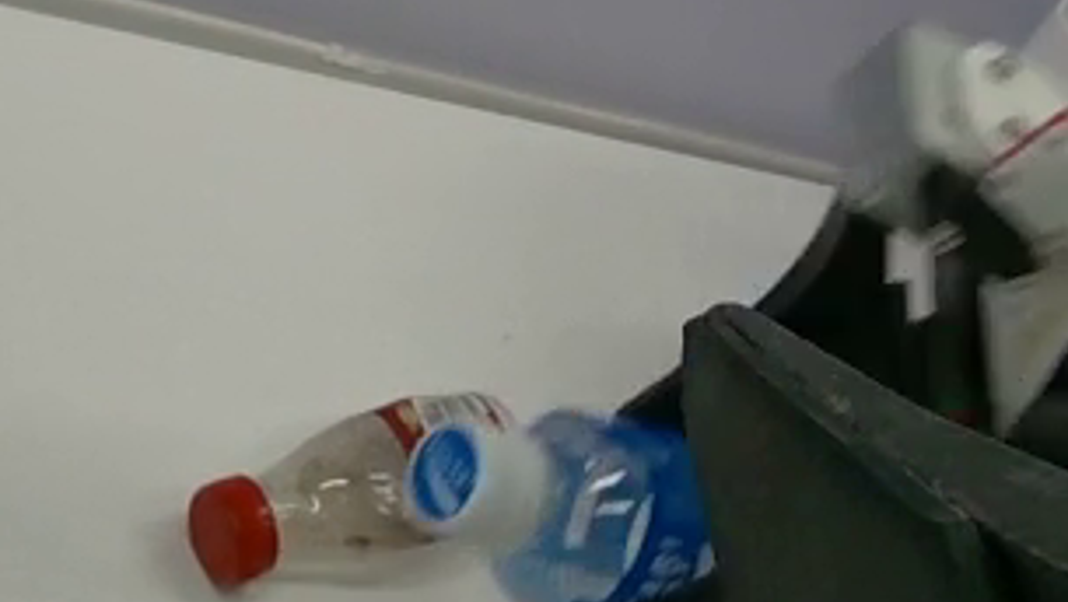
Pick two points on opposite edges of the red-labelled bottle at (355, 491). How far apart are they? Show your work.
Actual size ≈ 5.7 cm
Edge pixels: (326, 428), (387, 558)
Size in the image = √((387 − 326)² + (558 − 428)²) = 144 px
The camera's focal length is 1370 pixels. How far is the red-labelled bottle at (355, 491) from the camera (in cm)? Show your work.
Depth = focal length × actual size ÷ size in the image = 1370 × 5.7 ÷ 144 = 54.2 cm
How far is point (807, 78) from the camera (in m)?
0.96
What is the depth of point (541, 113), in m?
0.91
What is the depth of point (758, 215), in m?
0.92
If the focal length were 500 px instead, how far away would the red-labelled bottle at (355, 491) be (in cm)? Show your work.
Depth = focal length × actual size ÷ size in the image = 500 × 5.7 ÷ 144 = 19.8 cm
